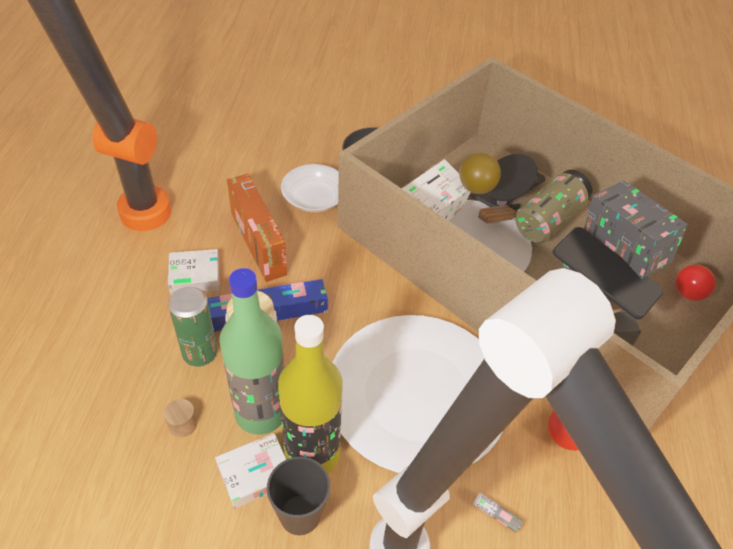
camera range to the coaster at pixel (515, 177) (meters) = 1.24
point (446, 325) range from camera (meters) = 1.11
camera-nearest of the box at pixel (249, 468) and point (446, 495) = point (446, 495)
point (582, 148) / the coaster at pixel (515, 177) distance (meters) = 0.14
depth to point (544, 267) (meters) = 1.21
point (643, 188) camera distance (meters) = 1.22
